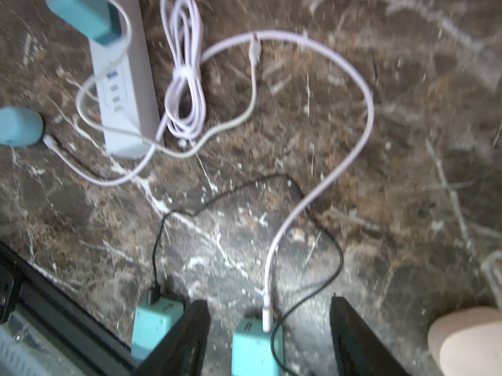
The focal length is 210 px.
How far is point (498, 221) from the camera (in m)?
0.155
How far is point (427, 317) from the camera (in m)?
0.165
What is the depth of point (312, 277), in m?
0.188
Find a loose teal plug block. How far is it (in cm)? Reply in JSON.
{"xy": [255, 350], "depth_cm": 17.3}
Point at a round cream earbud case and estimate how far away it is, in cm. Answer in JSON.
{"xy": [488, 342], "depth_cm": 13.5}
